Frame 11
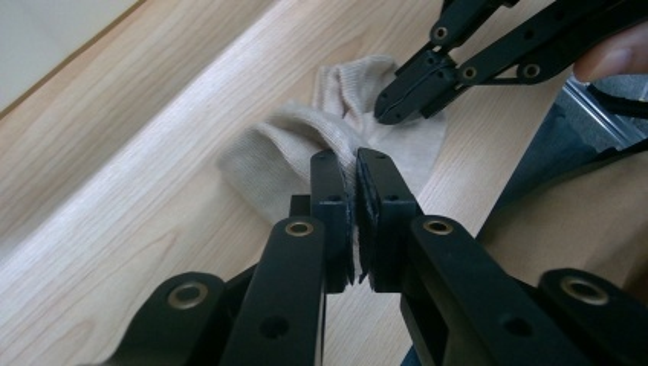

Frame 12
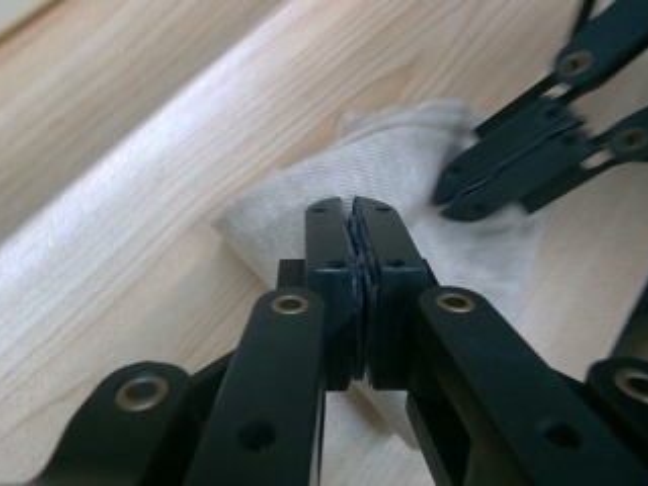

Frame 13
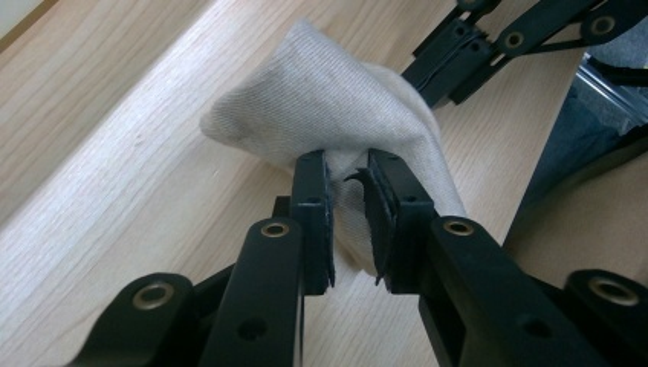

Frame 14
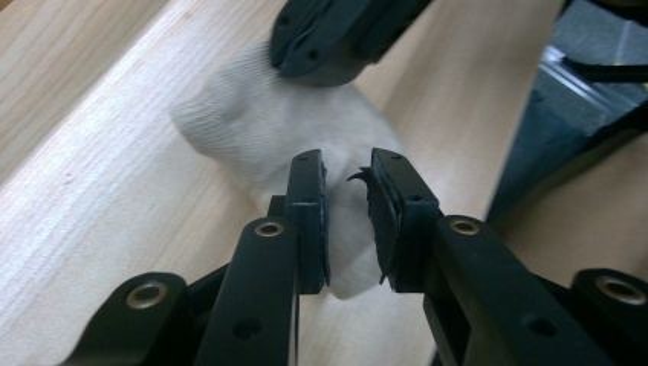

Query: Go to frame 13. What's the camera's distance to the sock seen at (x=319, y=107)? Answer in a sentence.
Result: The distance from the camera to the sock seen at (x=319, y=107) comes out to 3.3 inches.
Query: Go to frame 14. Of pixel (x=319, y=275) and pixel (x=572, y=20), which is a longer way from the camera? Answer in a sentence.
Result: Between pixel (x=319, y=275) and pixel (x=572, y=20), the more distant from the lens is pixel (x=572, y=20).
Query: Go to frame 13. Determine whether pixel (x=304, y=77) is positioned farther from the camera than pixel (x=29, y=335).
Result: no
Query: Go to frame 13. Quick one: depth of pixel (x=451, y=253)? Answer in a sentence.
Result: The distance from the camera to pixel (x=451, y=253) is 2.3 inches.
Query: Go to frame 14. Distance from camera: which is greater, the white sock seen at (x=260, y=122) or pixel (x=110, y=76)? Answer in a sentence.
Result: Of the two, the white sock seen at (x=260, y=122) and pixel (x=110, y=76), the farther is pixel (x=110, y=76).
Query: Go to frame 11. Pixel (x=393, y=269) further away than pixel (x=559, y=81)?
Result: no
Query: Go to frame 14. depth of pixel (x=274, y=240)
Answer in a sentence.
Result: Pixel (x=274, y=240) appears at a camera distance of 2.4 inches.
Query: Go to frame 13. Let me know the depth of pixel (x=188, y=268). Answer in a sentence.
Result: The z-distance from the camera to pixel (x=188, y=268) is 4.8 inches.
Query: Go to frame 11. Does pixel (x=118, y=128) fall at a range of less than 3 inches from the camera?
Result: no
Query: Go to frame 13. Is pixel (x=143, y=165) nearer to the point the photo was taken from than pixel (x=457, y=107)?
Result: yes
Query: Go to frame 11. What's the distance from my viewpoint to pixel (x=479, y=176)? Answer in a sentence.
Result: The camera is separated from pixel (x=479, y=176) by 7.6 inches.
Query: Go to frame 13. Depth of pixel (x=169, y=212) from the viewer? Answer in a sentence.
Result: From the lens, pixel (x=169, y=212) is about 4.9 inches away.
